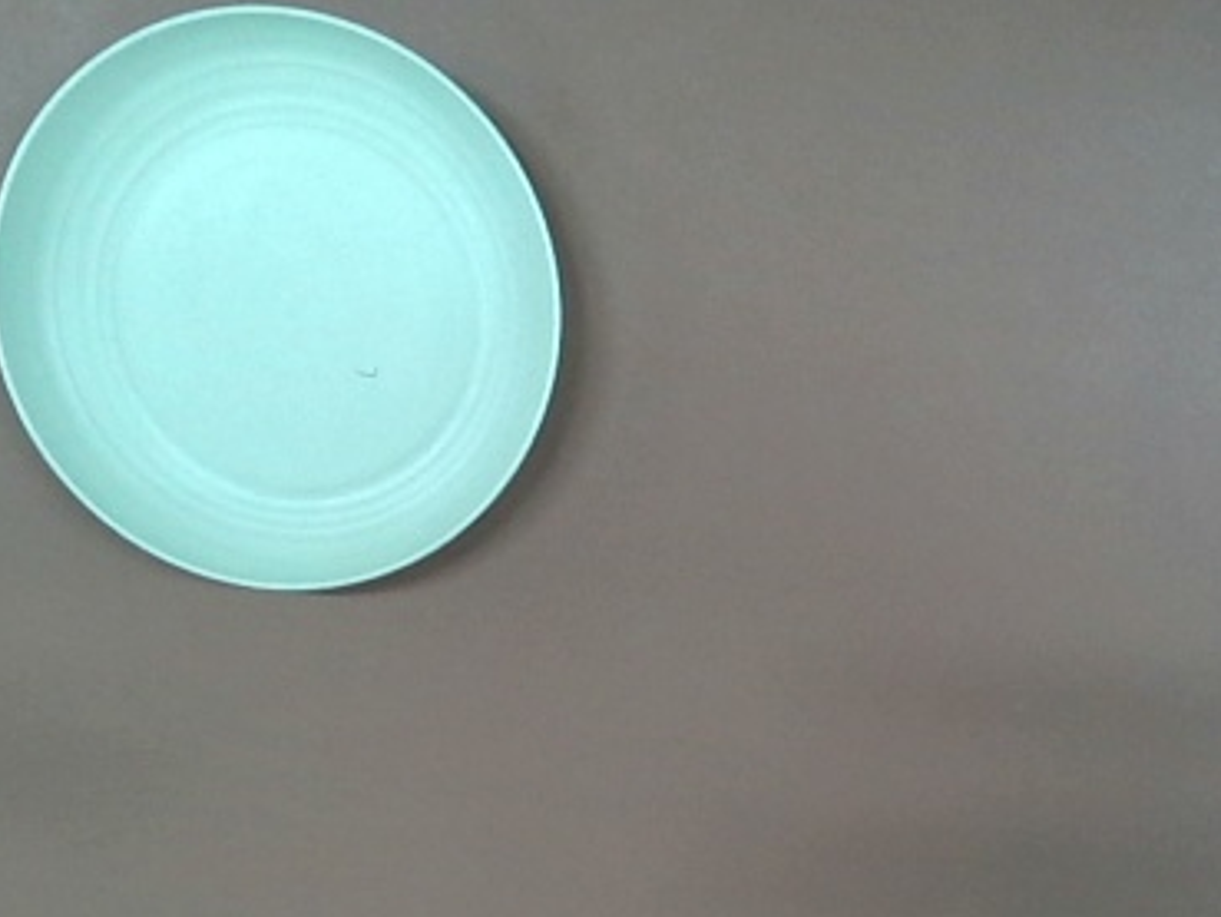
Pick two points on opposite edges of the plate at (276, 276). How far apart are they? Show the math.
Actual size ≈ 22.7 cm
Opposite edges: (274, 8), (274, 587)
Size in the image = 587 - 8 = 579 px
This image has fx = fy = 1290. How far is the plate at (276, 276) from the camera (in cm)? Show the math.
Depth = focal length × actual size / size in the image = 1290 × 22.7 / 579 = 50.6 cm
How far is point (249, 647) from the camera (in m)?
0.563
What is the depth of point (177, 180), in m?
0.515
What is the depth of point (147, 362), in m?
0.530
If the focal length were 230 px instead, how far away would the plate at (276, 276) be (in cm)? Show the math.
Depth = focal length × actual size / size in the image = 230 × 22.7 / 579 = 9.0 cm
